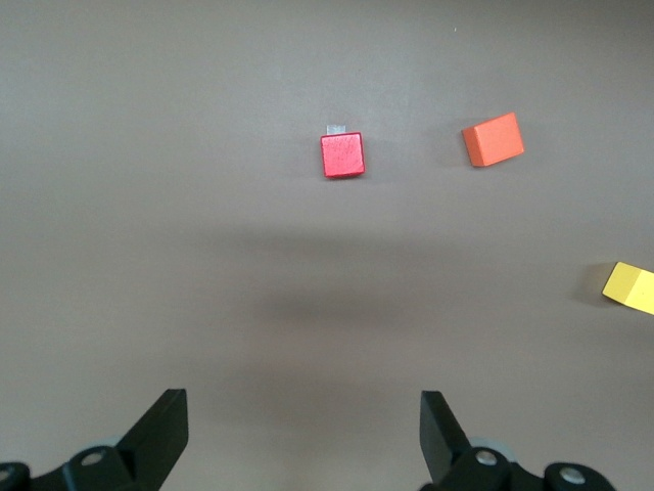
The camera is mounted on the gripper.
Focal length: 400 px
Width across the orange cube at [492, 140], please. Tell me briefly.

Around 6.4 cm, I'd say.

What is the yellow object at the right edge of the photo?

It is a yellow block, partly cut off by the edge of the photo.

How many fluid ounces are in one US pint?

There are 16 US fluid ounces in one US pint.

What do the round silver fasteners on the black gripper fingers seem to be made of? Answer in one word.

Metal

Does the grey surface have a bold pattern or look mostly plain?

The grey surface looks mostly plain, with soft shadows on it.

